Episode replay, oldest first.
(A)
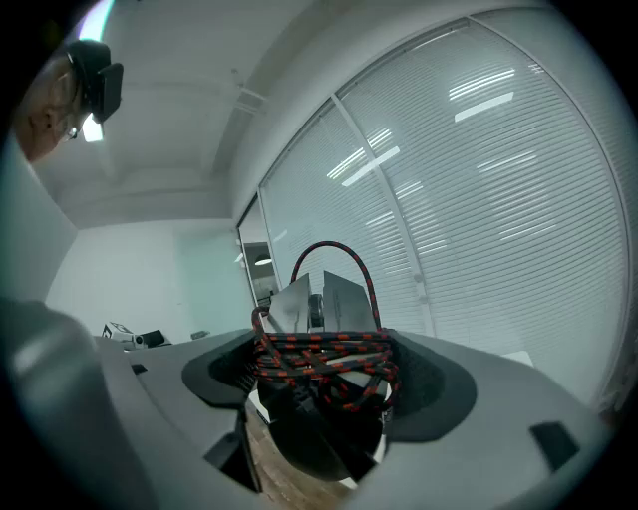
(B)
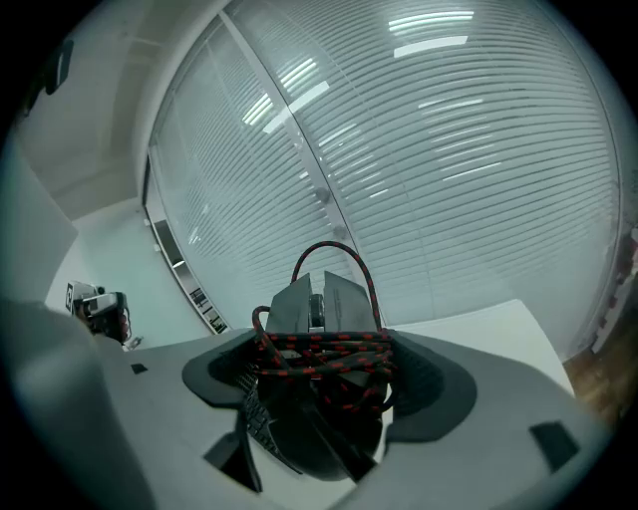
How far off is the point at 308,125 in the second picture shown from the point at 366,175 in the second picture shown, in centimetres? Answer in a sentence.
It comes to 22.0 centimetres.
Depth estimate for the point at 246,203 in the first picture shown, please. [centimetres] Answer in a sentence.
It's roughly 183.5 centimetres from the lens.
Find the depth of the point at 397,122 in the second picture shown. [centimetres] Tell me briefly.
27.4 centimetres, roughly.
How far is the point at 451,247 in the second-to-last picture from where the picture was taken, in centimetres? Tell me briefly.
55.5 centimetres, roughly.
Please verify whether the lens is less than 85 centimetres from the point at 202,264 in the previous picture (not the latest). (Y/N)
N
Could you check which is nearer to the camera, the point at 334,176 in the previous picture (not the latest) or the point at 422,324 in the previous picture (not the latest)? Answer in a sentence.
It's the point at 422,324 in the previous picture (not the latest).
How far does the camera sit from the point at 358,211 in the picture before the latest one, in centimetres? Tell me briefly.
Around 86.9 centimetres.
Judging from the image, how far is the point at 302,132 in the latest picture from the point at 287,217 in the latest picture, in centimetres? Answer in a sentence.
I'd say 26.6 centimetres.
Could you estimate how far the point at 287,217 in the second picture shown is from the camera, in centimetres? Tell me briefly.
Roughly 49.4 centimetres from the viewpoint.
